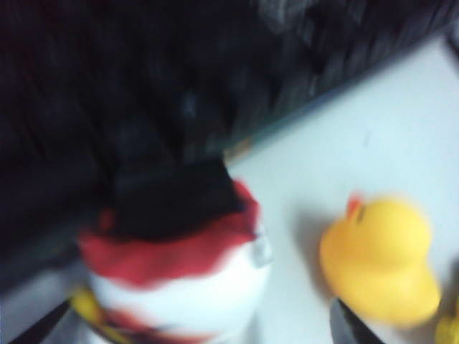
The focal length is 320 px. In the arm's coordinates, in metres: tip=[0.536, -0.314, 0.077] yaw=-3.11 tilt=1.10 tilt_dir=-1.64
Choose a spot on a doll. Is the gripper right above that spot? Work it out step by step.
Doll: pixel (180, 287)
Going straight down, the gripper lands at: (203, 303)
Offset right in the picture: about -0.008 m
Offset up in the picture: about 0.001 m
Picture right, in the arm's axes = (cos(yaw), sin(yaw)) = (cos(-3.11), sin(-3.11)) = (-1.000, -0.032)
Picture up, in the arm's axes = (-sin(yaw), cos(yaw)) = (0.032, -1.000)
Move = offset right * picture right + offset up * picture up = -0.008 * (-1.000, -0.032) + 0.001 * (0.032, -1.000) = (0.008, -0.001) m
New position = tip + move = (0.536, -0.314) + (0.008, -0.001) = (0.544, -0.315) m
Distance to move = sqrt(0.008^2 + (-0.001)^2) = 0.008 m
Lined up (within 0.02 m)? 0.008 < 0.02, so yes
